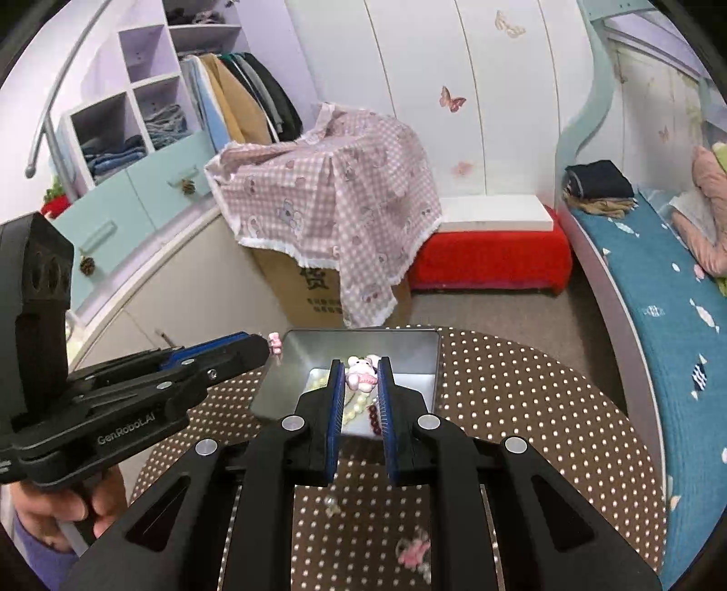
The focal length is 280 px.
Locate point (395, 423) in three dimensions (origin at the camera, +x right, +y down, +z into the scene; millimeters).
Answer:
(11, 37, 80)

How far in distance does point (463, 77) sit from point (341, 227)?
0.987m

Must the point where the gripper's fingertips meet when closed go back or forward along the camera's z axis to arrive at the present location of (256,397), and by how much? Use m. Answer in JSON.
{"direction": "forward", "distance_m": 0.083}

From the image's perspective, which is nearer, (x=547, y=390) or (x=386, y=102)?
(x=547, y=390)

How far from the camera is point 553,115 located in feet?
2.767

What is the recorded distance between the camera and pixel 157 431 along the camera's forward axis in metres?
0.069

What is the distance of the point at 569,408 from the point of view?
0.187 m

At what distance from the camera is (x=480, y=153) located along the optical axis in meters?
1.131

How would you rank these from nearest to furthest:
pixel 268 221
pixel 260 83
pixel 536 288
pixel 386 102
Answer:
pixel 268 221, pixel 260 83, pixel 386 102, pixel 536 288

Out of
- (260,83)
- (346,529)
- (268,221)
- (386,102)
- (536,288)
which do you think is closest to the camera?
(346,529)

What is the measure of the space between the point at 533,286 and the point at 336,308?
0.915 meters

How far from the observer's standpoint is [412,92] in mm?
1015

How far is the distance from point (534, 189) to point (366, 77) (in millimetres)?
995

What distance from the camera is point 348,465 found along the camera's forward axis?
0.215m

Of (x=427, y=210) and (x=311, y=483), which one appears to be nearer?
(x=311, y=483)

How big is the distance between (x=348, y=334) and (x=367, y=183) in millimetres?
635

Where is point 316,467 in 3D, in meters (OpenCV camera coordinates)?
(-0.011, 0.044, 0.065)

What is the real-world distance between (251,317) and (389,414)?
39.57 inches

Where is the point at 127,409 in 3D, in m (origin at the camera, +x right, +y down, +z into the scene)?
(-0.073, 0.034, 0.062)

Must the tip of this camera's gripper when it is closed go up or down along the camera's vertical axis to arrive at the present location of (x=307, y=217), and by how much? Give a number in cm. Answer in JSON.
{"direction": "up", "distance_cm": 26.6}

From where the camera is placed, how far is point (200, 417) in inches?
11.43

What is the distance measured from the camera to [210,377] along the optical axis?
117 millimetres

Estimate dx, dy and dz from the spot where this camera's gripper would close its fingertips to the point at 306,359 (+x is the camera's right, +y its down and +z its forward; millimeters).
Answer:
(-55, 23, 160)

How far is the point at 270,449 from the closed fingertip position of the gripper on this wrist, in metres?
0.068

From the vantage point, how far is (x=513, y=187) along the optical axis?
118.3 centimetres

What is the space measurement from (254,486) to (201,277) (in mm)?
880

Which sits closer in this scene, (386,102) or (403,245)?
(403,245)
